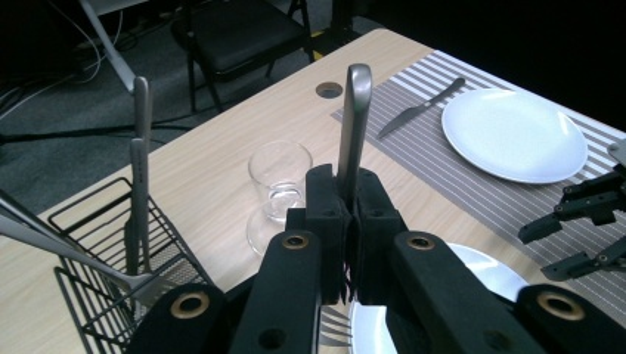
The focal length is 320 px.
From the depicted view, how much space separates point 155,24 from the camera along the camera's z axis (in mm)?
2103

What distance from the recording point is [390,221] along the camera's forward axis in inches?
3.19

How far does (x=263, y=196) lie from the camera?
363 mm

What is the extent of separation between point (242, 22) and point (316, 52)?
0.65 meters

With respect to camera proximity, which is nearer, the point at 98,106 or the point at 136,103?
the point at 136,103

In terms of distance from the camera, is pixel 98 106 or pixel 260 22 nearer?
pixel 260 22

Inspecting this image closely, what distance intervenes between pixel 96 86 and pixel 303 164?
1785 mm

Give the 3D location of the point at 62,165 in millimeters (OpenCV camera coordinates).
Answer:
(-1046, -46, 1333)

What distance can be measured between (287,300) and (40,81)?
7.467ft

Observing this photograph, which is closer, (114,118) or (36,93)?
(114,118)

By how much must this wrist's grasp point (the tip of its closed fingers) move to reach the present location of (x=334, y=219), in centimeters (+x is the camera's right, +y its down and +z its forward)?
(-0.4, 0.3, -3.0)

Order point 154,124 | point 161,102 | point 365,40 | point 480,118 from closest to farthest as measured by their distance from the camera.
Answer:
point 480,118 → point 365,40 → point 154,124 → point 161,102

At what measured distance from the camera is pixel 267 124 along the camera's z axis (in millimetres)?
532

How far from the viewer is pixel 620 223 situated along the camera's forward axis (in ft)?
1.31

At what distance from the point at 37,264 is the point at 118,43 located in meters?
2.01

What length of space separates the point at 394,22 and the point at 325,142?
4.338 ft

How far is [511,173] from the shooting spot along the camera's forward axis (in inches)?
17.42

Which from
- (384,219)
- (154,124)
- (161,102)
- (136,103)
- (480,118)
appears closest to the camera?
(384,219)

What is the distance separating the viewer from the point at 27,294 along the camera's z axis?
36.6cm

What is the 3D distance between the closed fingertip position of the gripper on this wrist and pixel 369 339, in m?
0.26

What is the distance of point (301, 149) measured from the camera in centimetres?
38.1

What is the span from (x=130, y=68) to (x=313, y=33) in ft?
3.45

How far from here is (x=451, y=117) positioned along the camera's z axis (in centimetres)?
50.9

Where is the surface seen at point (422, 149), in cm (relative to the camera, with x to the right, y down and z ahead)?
(16.8, -4.1, 48.7)

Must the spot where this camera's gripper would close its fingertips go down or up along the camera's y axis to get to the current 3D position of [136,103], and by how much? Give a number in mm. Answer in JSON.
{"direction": "up", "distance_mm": 68}

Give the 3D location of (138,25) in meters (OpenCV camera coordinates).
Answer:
(-1.139, -0.990, 2.080)

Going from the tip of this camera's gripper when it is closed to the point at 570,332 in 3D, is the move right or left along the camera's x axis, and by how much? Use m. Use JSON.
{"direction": "right", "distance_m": 0.032}
